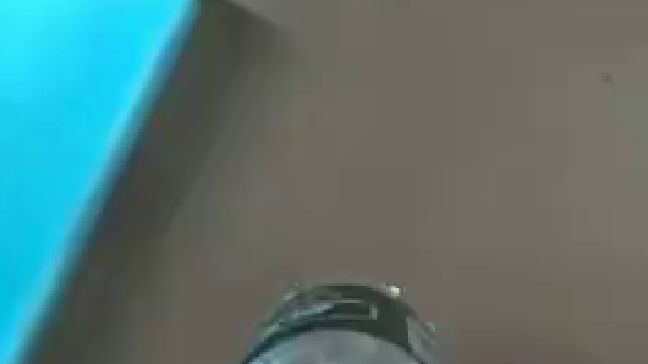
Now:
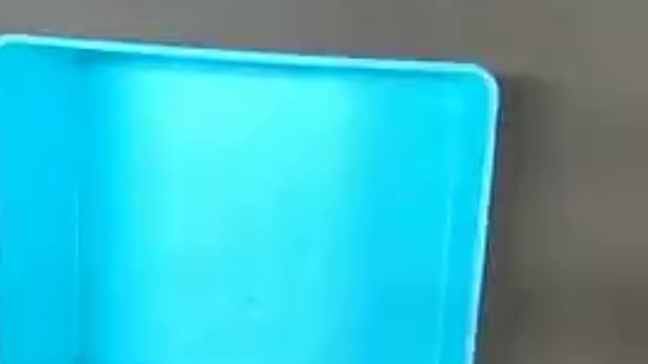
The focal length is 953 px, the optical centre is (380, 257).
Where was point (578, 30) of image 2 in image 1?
out of view
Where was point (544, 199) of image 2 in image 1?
[233, 143]
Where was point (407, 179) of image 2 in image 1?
[107, 65]
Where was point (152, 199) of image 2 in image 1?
out of view
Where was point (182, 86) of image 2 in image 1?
out of view
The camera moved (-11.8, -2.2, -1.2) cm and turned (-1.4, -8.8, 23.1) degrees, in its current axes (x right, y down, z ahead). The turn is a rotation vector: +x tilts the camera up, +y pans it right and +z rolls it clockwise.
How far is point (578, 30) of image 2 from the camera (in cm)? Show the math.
Same point in image 1: out of view, so can't triangulate
Estimated depth ≈ 53.2 cm
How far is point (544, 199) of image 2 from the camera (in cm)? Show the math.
Same point in image 1: (233, 143)
Lens distortion: small
Without the rotation = (233, 143) rotated by (1.4, 8.8, -23.1) degrees = (339, 159)
Parallax in x = 339 - 544 = -205 px
Pixels from centre = 339 - 380 = -41 px
Depth = (focal length · move right - pixels from centre · move ahead) / parallax = (953 · (-11.8) - (-41) · (-1.2)) / (-205) = (-11245.4 - 49.2) / (-205) = -11294.6 / (-205) = 55.1 cm
